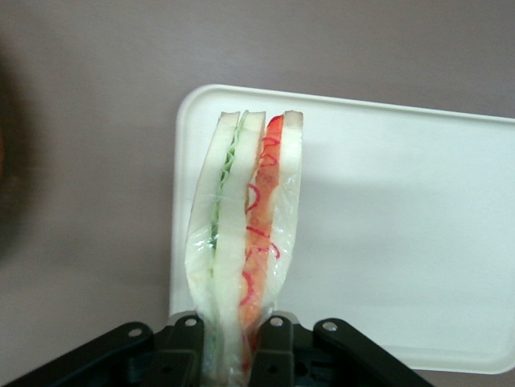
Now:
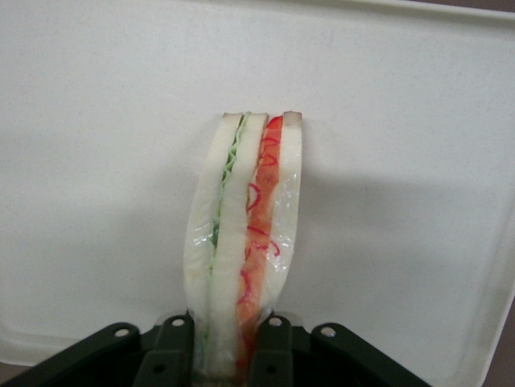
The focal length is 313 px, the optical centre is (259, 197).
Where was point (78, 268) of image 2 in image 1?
hidden
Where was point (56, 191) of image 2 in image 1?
hidden
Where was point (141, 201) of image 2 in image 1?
[303, 237]
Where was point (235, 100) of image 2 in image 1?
[373, 171]
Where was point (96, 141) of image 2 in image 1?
hidden
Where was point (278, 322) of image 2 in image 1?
on the gripper
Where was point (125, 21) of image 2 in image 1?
[307, 122]
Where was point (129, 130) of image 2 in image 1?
[300, 191]
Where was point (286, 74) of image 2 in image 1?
[407, 155]
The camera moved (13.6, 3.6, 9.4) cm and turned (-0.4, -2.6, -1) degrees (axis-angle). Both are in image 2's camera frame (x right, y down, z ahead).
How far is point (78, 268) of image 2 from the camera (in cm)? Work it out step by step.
Same point in image 1: hidden, so can't triangulate
Depth ≈ 22.3 cm
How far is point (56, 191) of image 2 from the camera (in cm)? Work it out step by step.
Same point in image 1: hidden, so can't triangulate
Depth ≈ 20.9 cm
